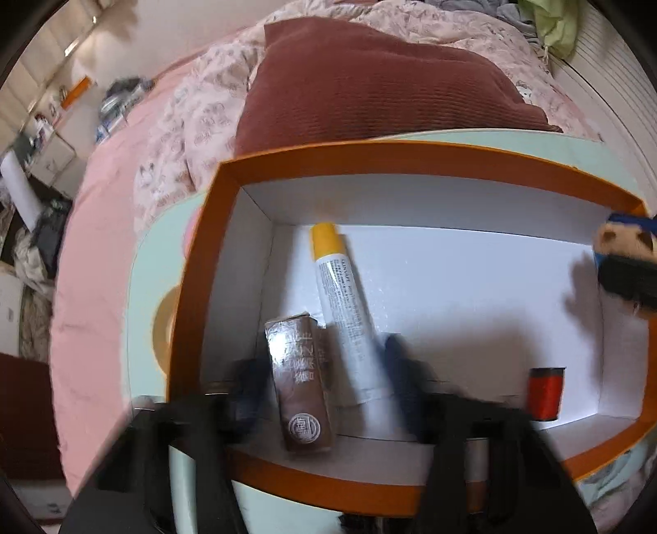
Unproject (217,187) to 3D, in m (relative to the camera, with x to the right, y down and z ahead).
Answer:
(-0.055, -0.045, 0.114)

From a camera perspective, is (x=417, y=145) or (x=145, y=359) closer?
(x=417, y=145)

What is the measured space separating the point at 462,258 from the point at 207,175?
35.2 cm

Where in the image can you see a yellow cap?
[328,240]

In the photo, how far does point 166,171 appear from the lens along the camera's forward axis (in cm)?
37.4

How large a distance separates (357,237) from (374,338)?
6.0 cm

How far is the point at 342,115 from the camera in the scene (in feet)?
0.546

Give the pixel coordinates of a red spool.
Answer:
[545,392]

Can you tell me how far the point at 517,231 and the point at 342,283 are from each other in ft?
0.384

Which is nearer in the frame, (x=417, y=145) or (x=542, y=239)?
(x=417, y=145)

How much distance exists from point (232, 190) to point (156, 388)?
161 millimetres

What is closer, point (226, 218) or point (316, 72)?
point (226, 218)

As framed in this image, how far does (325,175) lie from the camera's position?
0.117m

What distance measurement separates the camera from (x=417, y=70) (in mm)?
146

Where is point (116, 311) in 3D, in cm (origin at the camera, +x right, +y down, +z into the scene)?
(-43.2, 7.3, 38.1)

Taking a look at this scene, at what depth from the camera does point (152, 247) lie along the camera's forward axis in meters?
0.194

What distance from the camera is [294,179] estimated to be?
0.122 m

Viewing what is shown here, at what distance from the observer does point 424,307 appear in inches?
5.10

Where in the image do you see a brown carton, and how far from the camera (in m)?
[300, 382], 0.100 m

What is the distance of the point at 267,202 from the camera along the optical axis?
0.143 metres
